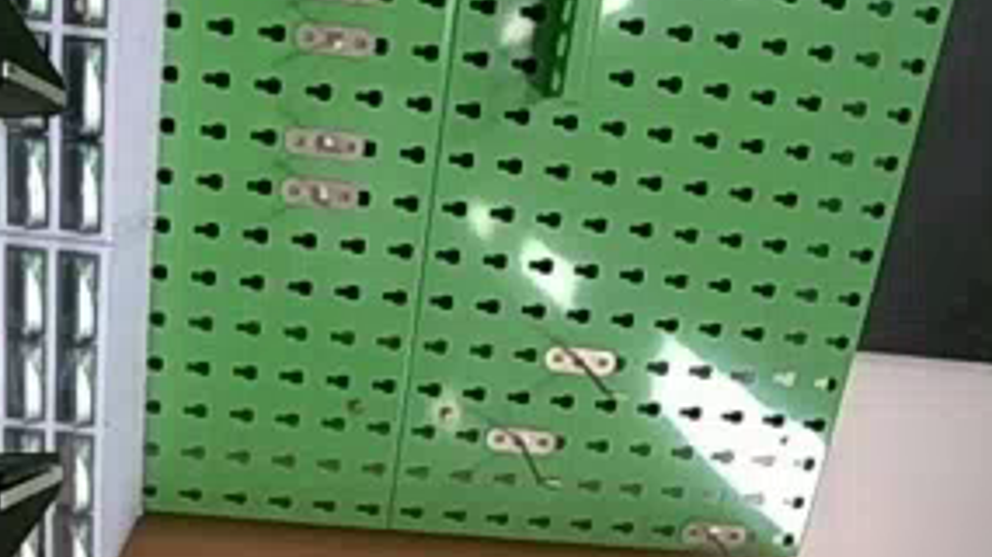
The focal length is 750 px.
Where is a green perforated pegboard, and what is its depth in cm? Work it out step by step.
Position in the image: (631, 102)
Edge pixels: (164, 169), (894, 208)
Apparent span = √((894 - 164)² + (208 - 169)²) = 731 px
Physical span ≈ 79.7 cm
Depth = focal length · physical span / apparent span = 750 · 79.7 / 731 = 81.8 cm
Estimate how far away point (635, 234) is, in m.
0.833
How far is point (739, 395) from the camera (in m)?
0.877
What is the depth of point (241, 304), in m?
0.820
